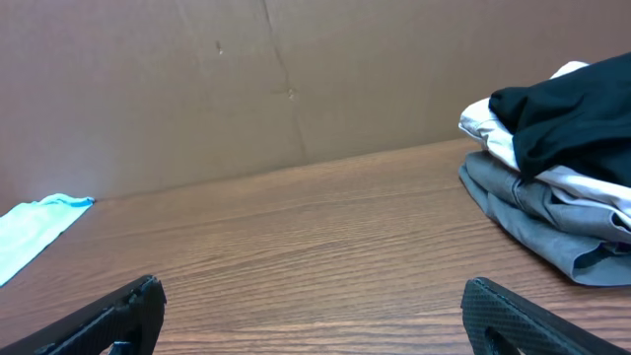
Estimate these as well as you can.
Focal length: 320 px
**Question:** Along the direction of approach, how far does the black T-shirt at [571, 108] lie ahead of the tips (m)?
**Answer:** Approx. 0.248 meters.

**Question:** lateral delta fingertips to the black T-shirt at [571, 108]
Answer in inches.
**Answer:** Roughly 10.2 inches to the right.

